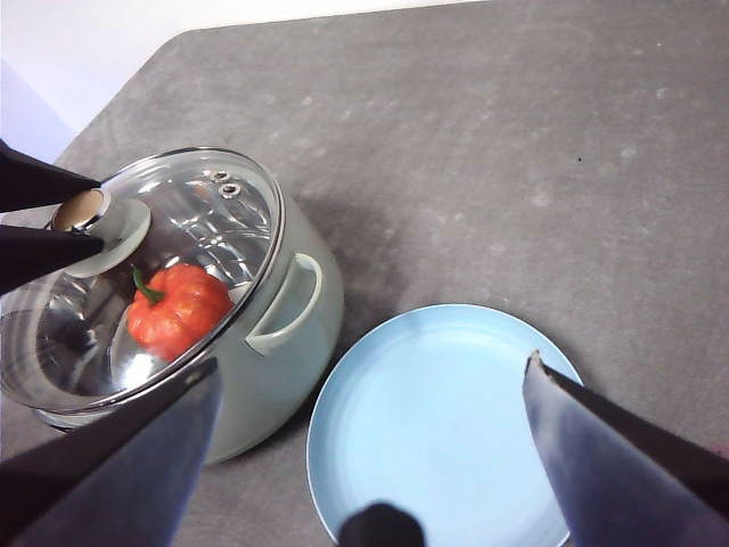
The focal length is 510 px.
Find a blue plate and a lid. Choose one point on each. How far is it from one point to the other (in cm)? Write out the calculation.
Blue plate: pixel (418, 430), depth ≈ 38.3 cm
Lid: pixel (72, 358), depth ≈ 41.1 cm
Difference across the image ≈ 27.8 cm
Depth difference = 41.1 - 38.3 = 2.8 cm
Straight-line distance = sqrt(difference across the image^2 + depth difference^2) = sqrt(27.8^2 + 2.8^2) = 27.9 cm
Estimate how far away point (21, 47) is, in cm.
112.1
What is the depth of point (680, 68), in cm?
50.4
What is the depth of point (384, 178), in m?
0.557
